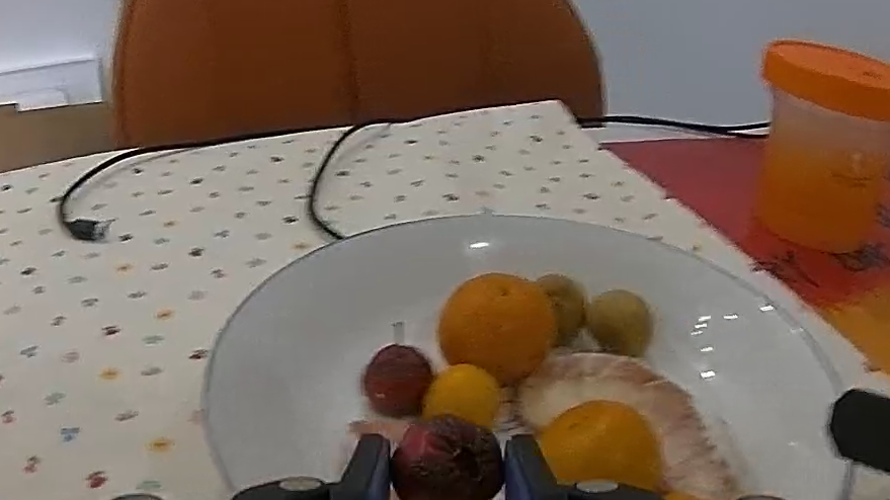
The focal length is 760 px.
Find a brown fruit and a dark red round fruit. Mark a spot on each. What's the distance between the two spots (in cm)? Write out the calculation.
Brown fruit: pixel (563, 289), depth ≈ 28.9 cm
Dark red round fruit: pixel (400, 372), depth ≈ 25.2 cm
Gap in the image plane ≈ 6.6 cm
Depth gap = 28.9 − 25.2 = 3.7 cm
Straight-line distance = √(gap in the image plane² + depth gap²) = √(6.6² + 3.7²) = 7.6 cm
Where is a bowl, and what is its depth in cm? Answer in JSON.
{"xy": [282, 400], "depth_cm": 23.9}
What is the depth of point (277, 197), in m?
0.416
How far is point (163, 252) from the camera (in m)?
0.358
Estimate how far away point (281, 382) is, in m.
0.243
